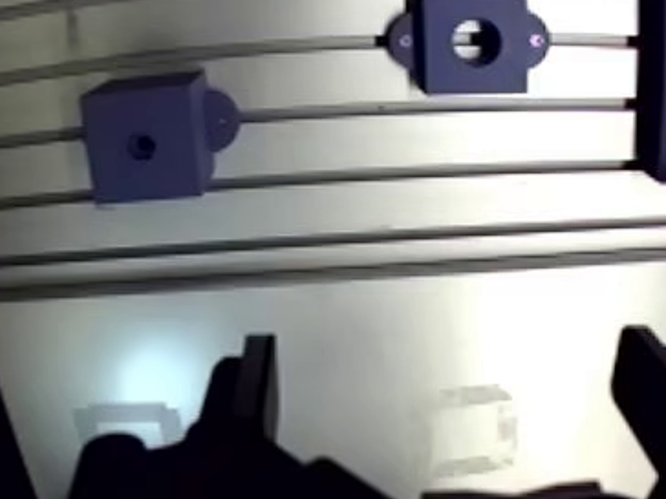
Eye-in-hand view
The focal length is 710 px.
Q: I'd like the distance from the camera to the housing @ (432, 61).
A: It's about 46.9 cm away.
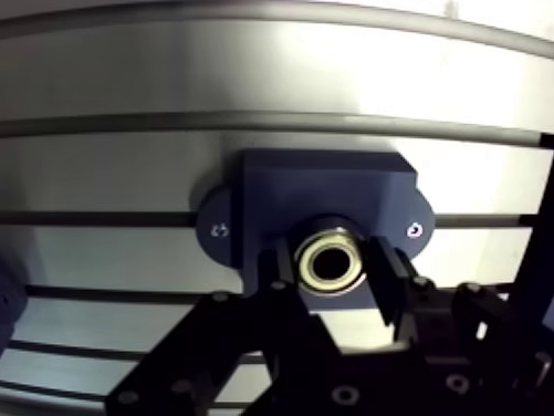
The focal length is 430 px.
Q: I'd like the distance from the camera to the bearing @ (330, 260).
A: It's about 18.1 cm away.
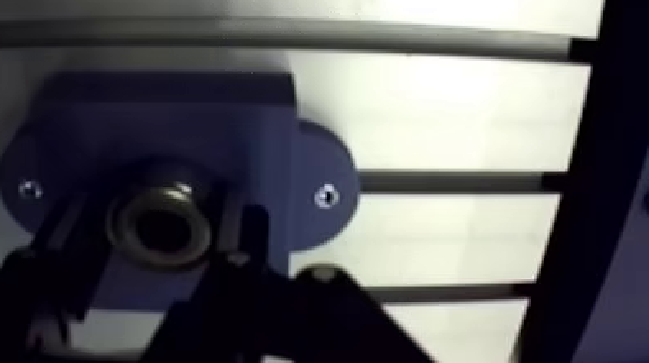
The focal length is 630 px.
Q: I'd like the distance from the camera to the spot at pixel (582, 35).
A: It's about 19.0 cm away.
